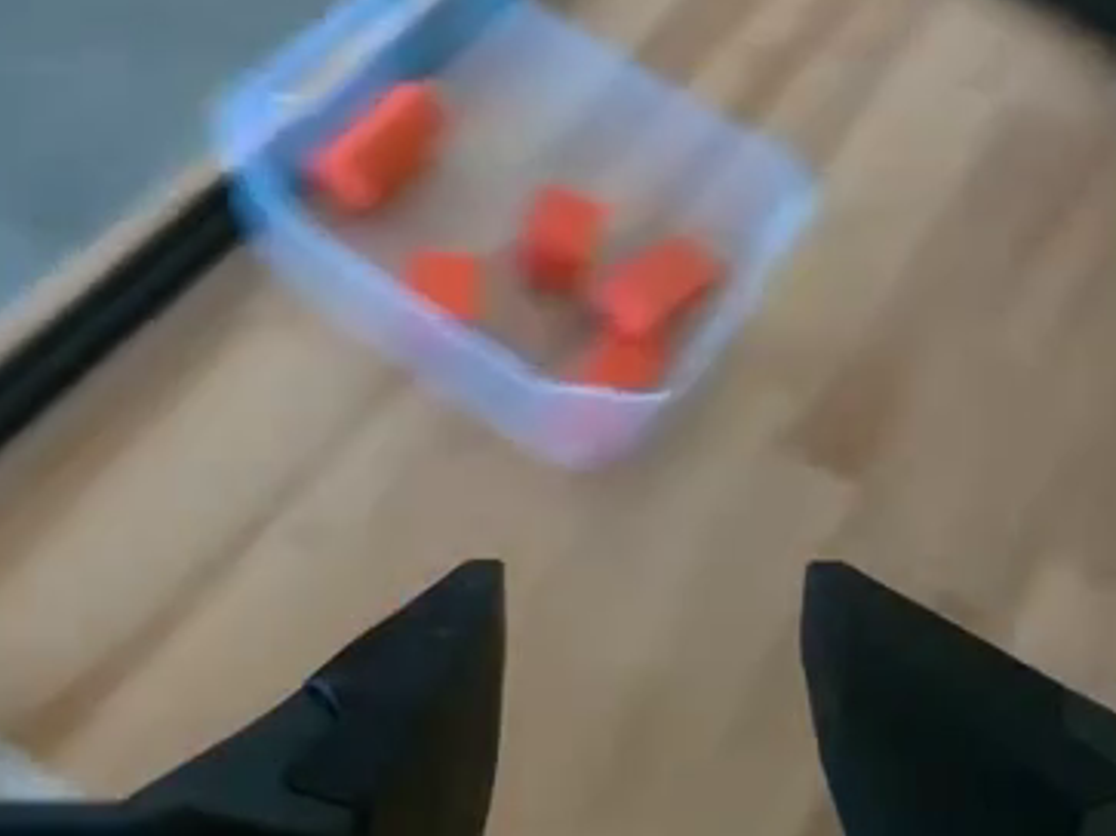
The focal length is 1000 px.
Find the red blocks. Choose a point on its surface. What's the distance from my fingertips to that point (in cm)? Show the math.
Where the fingertips would meet: at (671, 614), depth ≈ 11.0 cm
Red blocks: at (567, 244), depth ≈ 41.6 cm
Forward = object depth − fingertip depth = 41.6 − 11.0 = 30.6 cm
Right of the fingertips ≈ -1.5 cm
Down from the fingertips ≈ -10.1 cm
Straight-line distance = √(forward² + right² + down²) = √(30.6² + (-1.5)² + (-10.1)²) = 32.3 cm
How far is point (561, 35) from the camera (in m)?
0.43
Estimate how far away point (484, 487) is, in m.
0.40
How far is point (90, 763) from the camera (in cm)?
32.7
